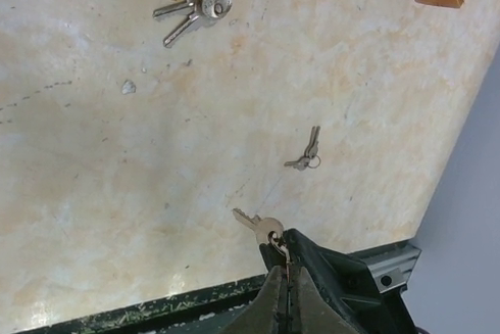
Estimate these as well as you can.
- Do I correct left or right to get aligned with the key at column 263, row 227?
(1) right
(2) left
- (2)
- Teleop check — nudging the hand 0.045 m forward, would it still be short of the key at column 263, row 227?
(1) Yes
(2) No
- (2)
